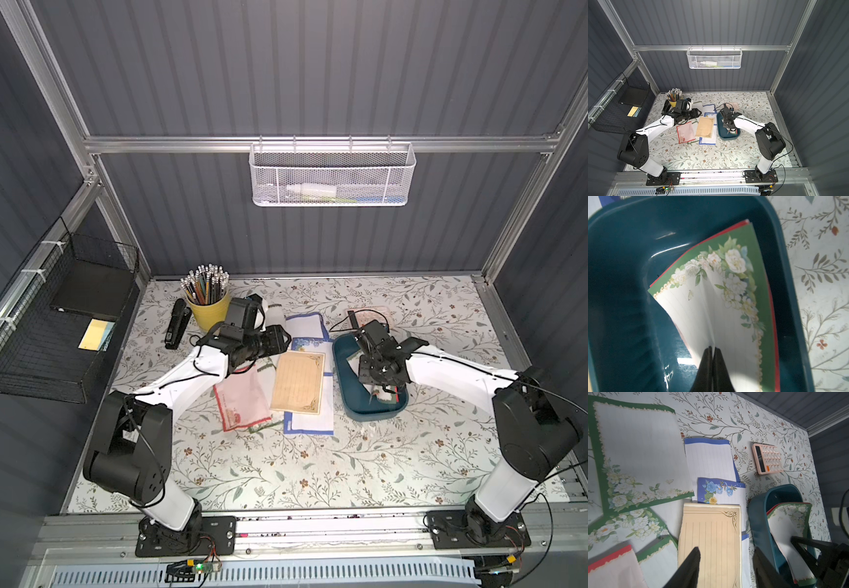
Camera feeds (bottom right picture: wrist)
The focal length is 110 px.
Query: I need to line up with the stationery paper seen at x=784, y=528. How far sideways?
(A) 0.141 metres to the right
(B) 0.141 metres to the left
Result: A
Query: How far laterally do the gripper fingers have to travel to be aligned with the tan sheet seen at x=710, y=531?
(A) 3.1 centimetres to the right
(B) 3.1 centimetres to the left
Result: B
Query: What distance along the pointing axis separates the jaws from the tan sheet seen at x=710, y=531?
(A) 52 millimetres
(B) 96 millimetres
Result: B
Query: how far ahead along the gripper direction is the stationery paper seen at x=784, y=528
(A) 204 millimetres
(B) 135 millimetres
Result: B
